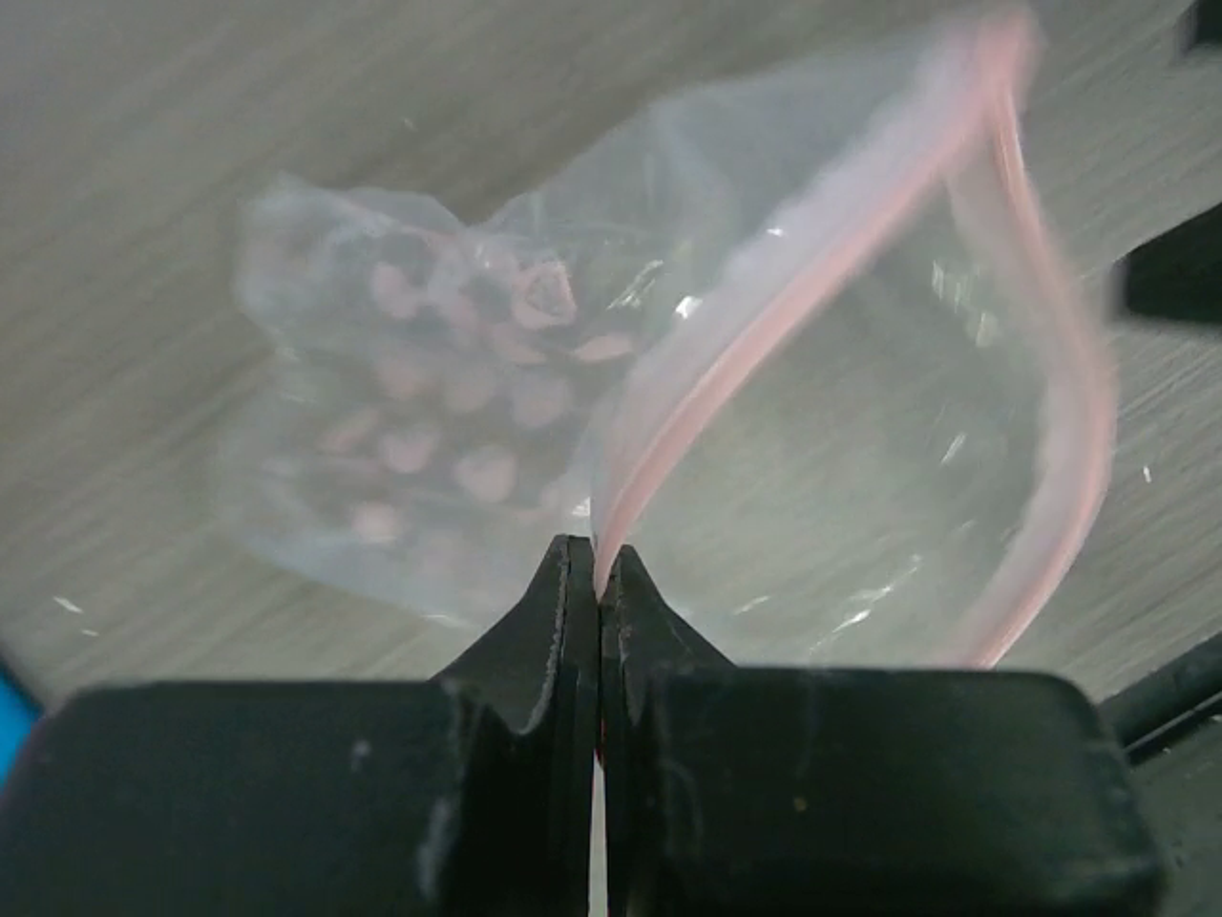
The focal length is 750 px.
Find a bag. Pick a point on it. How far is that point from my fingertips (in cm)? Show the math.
Where the fingertips would meet: at (596, 554), depth ≈ 14.9 cm
Bag: at (579, 362), depth ≈ 36.4 cm
Forward = object depth - fingertip depth = 36.4 - 14.9 = 21.5 cm
Right of the fingertips ≈ -1.3 cm
Down from the fingertips ≈ -6.7 cm
Total distance = √(forward² + right² + down²) = √(21.5² + (-1.3)² + (-6.7)²) = 22.6 cm
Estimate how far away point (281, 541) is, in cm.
37.5
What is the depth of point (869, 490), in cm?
38.3
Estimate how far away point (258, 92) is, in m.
0.350
